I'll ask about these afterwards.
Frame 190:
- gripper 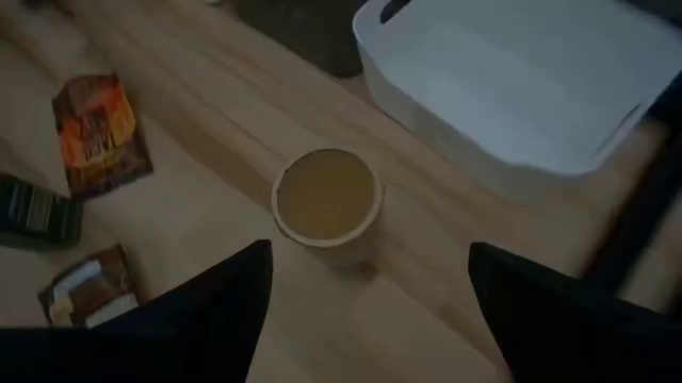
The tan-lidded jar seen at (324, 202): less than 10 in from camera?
yes
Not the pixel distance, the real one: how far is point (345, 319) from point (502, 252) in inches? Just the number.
7.4
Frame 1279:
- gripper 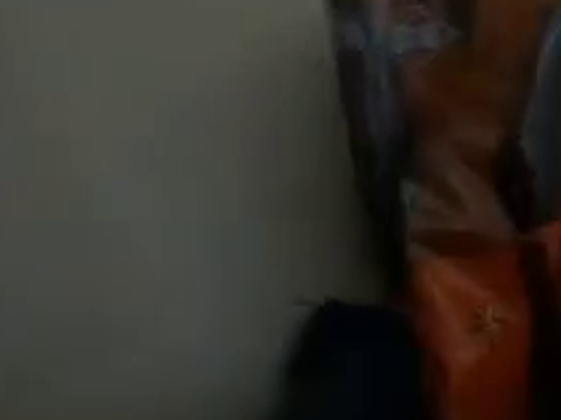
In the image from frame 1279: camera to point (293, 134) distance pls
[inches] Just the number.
3.9
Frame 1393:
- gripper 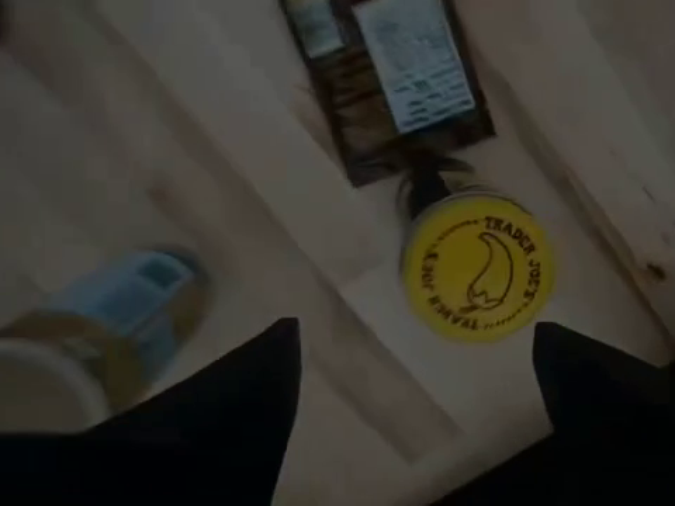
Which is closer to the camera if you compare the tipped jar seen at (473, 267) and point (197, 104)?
tipped jar seen at (473, 267)
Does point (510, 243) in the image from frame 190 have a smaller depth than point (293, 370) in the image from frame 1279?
no
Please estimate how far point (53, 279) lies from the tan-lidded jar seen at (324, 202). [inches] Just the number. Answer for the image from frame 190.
10.0
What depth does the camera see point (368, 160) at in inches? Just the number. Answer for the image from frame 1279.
3.5
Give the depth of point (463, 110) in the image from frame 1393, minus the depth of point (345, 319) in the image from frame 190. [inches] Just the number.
-1.5
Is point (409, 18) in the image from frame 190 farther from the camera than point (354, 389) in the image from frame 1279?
yes
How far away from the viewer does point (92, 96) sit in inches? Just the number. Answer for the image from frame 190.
13.5
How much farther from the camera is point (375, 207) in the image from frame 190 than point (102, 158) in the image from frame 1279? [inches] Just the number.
3.1
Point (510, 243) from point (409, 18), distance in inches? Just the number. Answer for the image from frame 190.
8.5
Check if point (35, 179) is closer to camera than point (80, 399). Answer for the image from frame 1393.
no
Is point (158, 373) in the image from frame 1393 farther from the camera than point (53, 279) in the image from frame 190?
no
